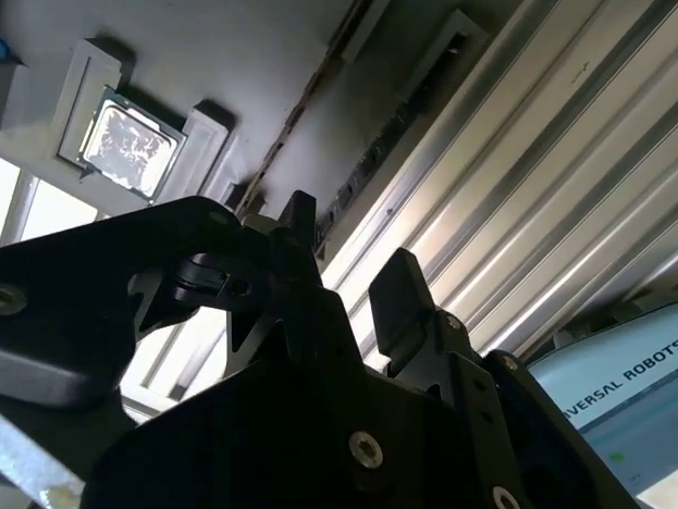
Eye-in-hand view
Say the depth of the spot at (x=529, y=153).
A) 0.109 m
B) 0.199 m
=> B
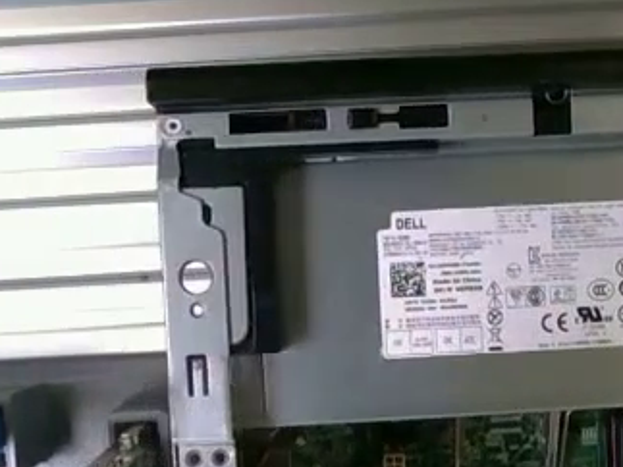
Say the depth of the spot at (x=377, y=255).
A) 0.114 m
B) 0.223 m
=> B
